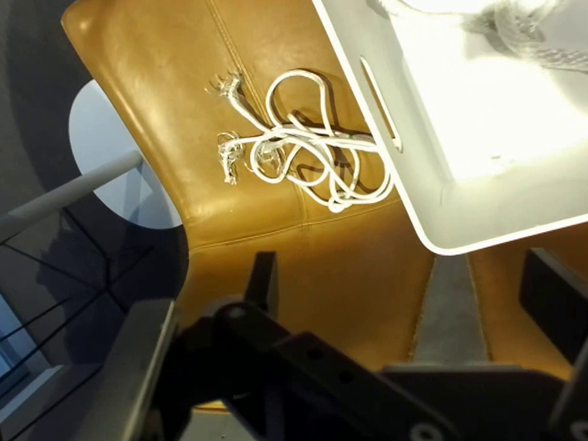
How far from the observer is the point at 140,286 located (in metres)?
1.988

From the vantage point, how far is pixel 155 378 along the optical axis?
92 millimetres

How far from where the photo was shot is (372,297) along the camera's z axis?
456 millimetres

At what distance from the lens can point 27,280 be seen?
7.487 feet

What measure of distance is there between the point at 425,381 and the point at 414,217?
319mm

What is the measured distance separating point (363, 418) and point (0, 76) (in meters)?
2.093

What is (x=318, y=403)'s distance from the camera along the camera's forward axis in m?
0.081

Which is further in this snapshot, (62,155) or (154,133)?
(62,155)

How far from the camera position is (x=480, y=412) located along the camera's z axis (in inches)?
3.23

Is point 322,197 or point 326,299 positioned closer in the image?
point 326,299

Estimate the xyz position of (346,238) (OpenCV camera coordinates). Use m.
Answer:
(0.068, 0.023, 0.575)

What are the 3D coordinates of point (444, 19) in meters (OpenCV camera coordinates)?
(0.156, -0.208, 0.457)

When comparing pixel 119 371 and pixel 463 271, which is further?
pixel 463 271

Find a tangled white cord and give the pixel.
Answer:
(296, 130)

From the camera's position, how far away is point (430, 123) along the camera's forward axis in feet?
1.717

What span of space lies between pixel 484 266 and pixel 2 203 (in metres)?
2.230

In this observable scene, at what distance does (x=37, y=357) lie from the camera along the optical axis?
2.548 meters

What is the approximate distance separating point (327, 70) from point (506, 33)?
8.14 inches
